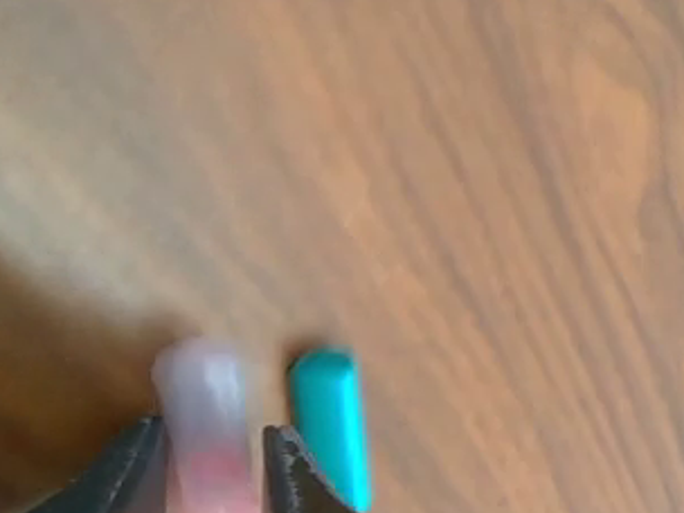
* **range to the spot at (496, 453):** 20.8cm
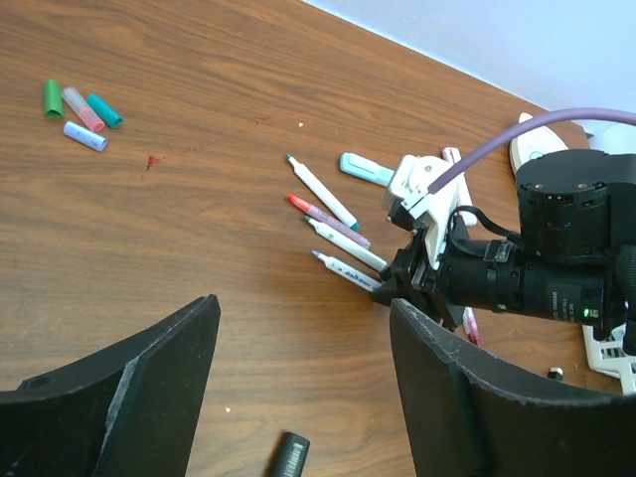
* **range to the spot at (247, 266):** 36.1cm
